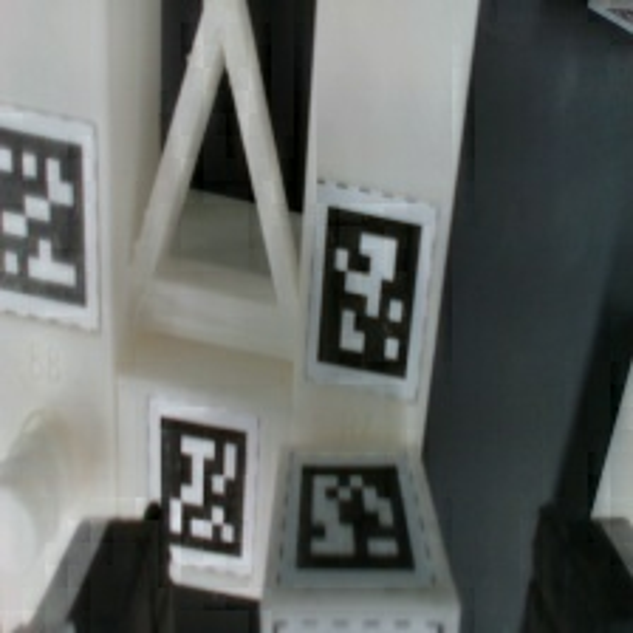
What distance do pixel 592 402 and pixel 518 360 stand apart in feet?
0.124

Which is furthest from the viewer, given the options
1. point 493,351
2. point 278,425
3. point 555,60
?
point 493,351

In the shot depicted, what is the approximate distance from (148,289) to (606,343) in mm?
194

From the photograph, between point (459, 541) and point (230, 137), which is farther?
point (459, 541)

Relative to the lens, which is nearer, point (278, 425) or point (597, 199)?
point (278, 425)

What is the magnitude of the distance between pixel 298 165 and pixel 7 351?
0.361 feet

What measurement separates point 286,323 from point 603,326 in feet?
0.508

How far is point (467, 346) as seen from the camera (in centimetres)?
20.5

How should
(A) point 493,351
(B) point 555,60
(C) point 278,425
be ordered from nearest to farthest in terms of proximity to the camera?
(C) point 278,425, (B) point 555,60, (A) point 493,351

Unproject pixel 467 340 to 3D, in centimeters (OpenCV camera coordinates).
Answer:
(6.7, 0.7, 20.4)

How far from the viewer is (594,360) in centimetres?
20.5

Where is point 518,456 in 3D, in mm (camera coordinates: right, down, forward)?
(95, 39, 215)

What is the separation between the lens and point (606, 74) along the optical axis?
7.09 inches

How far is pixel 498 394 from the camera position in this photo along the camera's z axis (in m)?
0.209

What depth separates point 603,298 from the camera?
19.9 cm

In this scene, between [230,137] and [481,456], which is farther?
[481,456]

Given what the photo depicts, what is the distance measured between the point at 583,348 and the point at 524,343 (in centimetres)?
2.7

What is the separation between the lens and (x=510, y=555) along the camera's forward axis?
22.7 cm

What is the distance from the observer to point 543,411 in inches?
8.27

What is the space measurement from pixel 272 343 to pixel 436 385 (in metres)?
0.105

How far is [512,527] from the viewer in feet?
0.733

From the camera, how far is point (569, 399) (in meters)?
0.209

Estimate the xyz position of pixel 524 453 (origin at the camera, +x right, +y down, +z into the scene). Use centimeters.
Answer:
(9.7, 3.8, 21.5)
